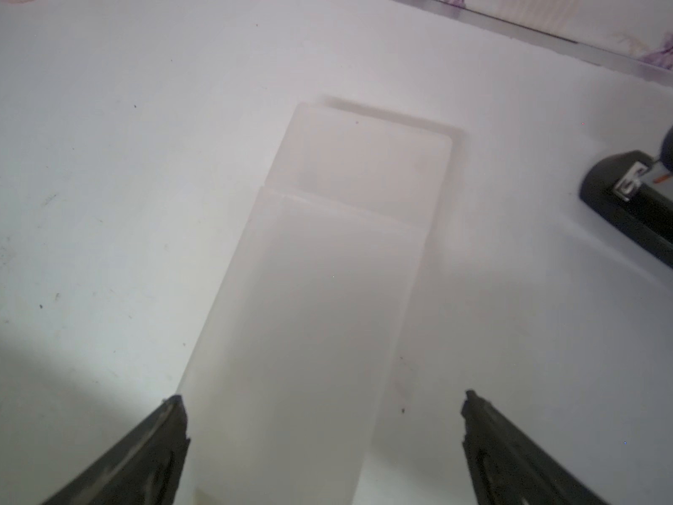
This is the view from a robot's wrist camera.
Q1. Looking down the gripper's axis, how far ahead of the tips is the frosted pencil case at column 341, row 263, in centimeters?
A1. 5.2 centimeters

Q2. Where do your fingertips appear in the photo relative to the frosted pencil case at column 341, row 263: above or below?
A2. Below

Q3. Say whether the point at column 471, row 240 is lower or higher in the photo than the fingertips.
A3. Higher

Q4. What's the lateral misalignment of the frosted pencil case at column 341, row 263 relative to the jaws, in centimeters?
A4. Right: 1.0 centimeters

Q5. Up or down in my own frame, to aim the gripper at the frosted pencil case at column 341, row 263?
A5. Up

